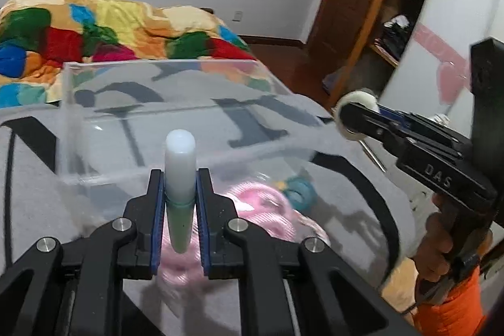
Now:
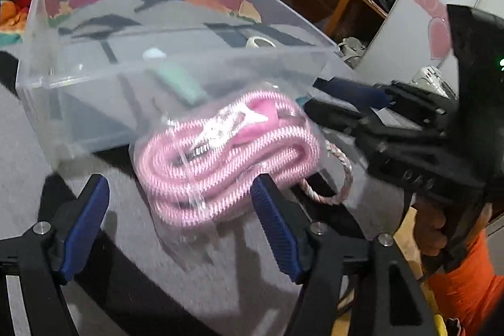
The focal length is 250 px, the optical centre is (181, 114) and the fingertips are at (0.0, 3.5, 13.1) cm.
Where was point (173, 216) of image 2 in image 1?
[169, 276]
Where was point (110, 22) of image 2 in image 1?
[129, 90]
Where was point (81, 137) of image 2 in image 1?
[102, 210]
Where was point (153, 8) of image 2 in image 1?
[169, 78]
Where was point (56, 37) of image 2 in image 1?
[81, 110]
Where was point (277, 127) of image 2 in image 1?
[261, 215]
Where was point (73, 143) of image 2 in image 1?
[96, 214]
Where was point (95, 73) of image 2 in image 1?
[119, 173]
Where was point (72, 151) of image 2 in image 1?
[95, 220]
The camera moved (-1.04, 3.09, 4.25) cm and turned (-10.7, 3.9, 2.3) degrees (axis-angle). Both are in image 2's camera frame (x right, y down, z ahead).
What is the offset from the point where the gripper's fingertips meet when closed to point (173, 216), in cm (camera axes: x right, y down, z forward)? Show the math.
In image 1: (169, 276)
Lens distortion: significant, but it mostly cancels in the depth
Corrected for the turn = (169, 276) rotated by (10.7, -3.9, -2.3) degrees = (159, 217)
Parallax in x = 159 - 173 = -14 px
Pixels from centre = 159 - 181 = -22 px
Depth = (focal length × move right - pixels from centre × move ahead) / parallax = (250 × (-1.04) - (-22) × 4.25) / (-14) = (-260 - (-93.5)) / (-14) = -166.5 / (-14) = 11.9 cm
Right of the camera ≈ -0.4 cm
Down from the camera ≈ 5.2 cm
From the fingertips = (right, down, depth) - fingertips = (-0.4, 5.2, 11.9) - (0.0, 3.5, 13.1) = (-0.4, 1.7, -1.2) cm
Between the fingers? maybe
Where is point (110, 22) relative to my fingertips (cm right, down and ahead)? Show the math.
In image 1: (129, 90)
Lens distortion: too large to triangulate
Estimated depth ≈ 25.8 cm
Right of the camera ≈ -7.9 cm
Down from the camera ≈ -10.2 cm
From the fingertips = (right, down, depth) - fingertips = (-7.9, -10.2, 25.8) - (0.0, 3.5, 13.1) = (-7.9, -13.7, 12.7) cm
Between the fingers? no
